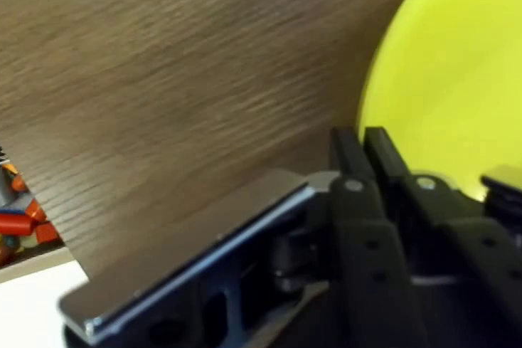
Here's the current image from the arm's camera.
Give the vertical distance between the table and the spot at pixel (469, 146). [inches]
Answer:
About 1 inch
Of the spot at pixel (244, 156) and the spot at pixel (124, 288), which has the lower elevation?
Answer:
The spot at pixel (244, 156)
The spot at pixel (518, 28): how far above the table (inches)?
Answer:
About 1 inch
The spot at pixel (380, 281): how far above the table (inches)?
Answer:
About 6 inches
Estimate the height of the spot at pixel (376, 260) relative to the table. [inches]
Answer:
About 5 inches
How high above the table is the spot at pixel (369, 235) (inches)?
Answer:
About 5 inches
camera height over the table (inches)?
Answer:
About 8 inches
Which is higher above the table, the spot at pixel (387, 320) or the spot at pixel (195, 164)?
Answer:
The spot at pixel (387, 320)
